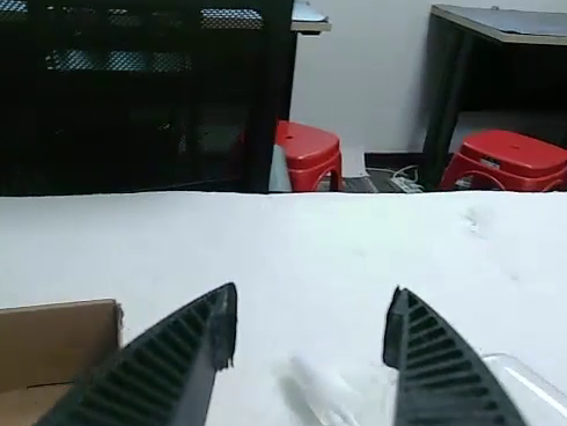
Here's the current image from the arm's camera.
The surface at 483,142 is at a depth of 1.749 metres.
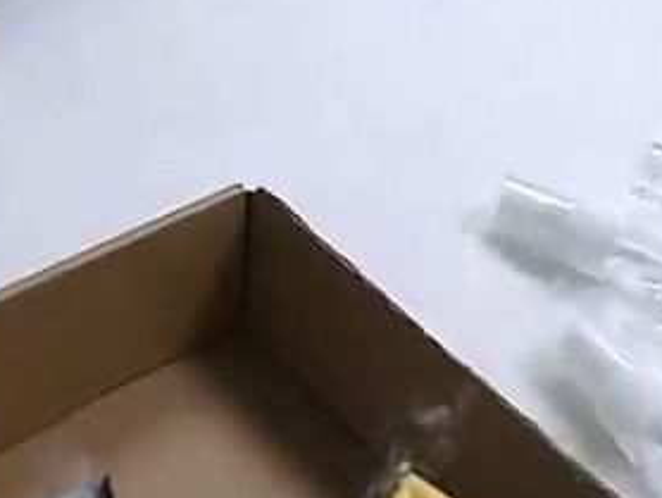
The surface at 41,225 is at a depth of 0.349 metres.
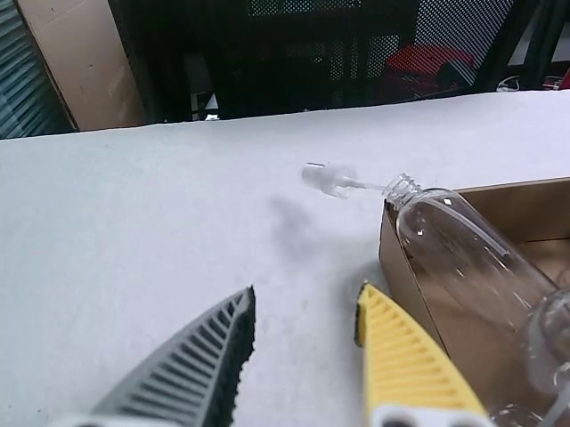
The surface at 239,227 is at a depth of 0.328 metres.
